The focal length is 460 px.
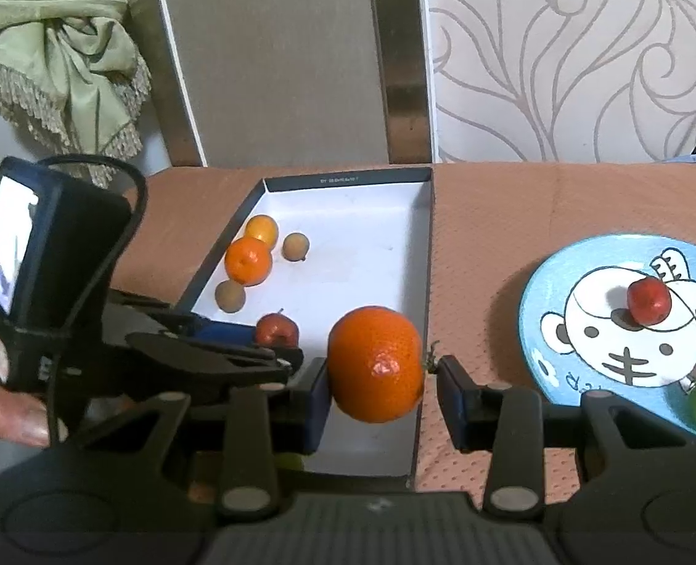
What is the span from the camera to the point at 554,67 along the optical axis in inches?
19.64

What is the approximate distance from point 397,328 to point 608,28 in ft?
1.797

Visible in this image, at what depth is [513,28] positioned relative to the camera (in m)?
0.481

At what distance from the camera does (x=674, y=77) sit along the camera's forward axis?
45.3cm

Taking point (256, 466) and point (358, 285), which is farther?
point (358, 285)

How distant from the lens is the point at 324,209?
0.448m

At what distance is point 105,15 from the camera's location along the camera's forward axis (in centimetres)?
45.8

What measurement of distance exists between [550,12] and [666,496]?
58.2 centimetres

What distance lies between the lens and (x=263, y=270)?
14.48 inches

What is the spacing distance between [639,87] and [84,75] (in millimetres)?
736

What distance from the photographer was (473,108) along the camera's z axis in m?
0.565

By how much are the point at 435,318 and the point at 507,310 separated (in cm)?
5.3

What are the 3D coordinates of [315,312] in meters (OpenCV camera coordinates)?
(-0.024, 0.022, 0.342)

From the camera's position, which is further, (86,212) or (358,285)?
(358,285)

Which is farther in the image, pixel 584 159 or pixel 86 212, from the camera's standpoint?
pixel 584 159

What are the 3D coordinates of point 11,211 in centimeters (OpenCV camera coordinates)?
(-12.0, -2.3, 12.9)

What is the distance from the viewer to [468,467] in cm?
22.8

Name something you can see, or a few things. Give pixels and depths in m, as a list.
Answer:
- red fruit [647,298]: 0.258 m
